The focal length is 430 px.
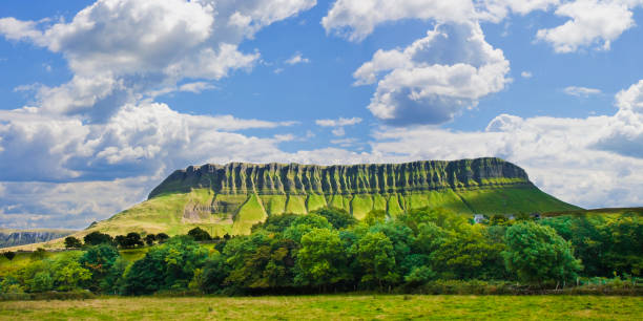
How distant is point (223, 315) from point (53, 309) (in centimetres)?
2323

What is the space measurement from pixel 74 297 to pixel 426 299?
60.0 meters

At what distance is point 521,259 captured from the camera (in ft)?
207

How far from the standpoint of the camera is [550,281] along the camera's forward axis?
6038cm

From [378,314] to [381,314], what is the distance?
329 millimetres

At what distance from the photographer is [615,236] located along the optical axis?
74312 mm

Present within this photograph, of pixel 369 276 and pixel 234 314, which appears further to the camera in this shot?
pixel 369 276

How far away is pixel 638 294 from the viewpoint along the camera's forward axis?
1993 inches

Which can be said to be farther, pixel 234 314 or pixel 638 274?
pixel 638 274

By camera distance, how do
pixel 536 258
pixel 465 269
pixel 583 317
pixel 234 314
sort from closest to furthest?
pixel 583 317
pixel 234 314
pixel 536 258
pixel 465 269

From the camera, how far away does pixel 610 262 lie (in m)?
72.2

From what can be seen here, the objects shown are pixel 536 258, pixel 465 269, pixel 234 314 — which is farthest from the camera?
pixel 465 269

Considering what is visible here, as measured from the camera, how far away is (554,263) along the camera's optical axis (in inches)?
2457

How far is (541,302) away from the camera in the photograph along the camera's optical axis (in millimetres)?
49312

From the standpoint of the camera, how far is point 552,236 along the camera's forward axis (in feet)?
214

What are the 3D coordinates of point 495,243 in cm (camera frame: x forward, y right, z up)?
(7756, 3111, -1494)

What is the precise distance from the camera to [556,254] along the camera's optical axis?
204 ft

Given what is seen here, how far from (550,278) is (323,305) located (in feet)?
111

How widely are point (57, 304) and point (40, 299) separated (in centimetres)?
1545

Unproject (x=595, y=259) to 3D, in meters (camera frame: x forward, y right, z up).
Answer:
(76.38, 48.22, -17.49)

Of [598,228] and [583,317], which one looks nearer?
[583,317]

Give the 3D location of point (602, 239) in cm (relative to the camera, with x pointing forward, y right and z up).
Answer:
(7644, 4955, -1399)

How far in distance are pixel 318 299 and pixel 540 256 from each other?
32641 mm
